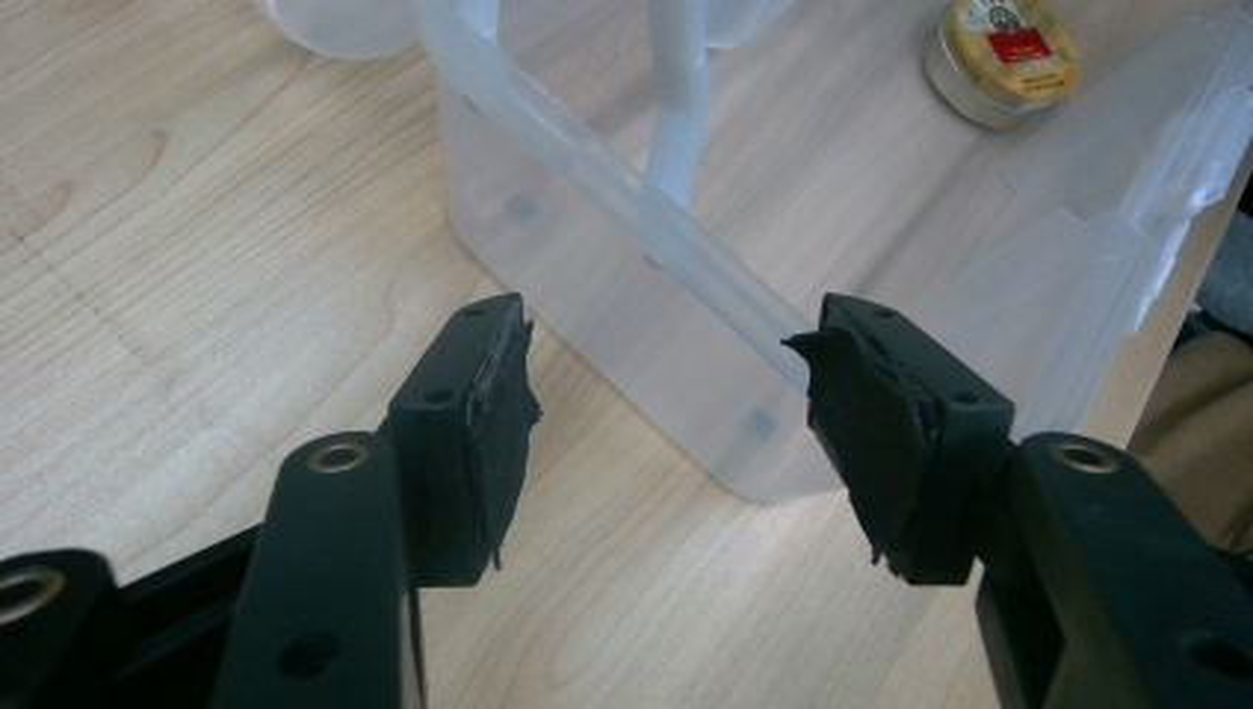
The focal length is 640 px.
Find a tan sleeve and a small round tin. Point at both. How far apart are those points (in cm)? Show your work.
Tan sleeve: pixel (1195, 432), depth ≈ 31.1 cm
Small round tin: pixel (997, 51), depth ≈ 29.8 cm
Difference in the image plane ≈ 20.8 cm
Depth difference = 31.1 - 29.8 = 1.3 cm
Straight-line distance = √(difference in the image plane² + depth difference²) = √(20.8² + 1.3²) = 20.8 cm
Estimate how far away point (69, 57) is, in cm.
22.5
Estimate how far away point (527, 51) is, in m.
0.270
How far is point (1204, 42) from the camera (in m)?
0.233
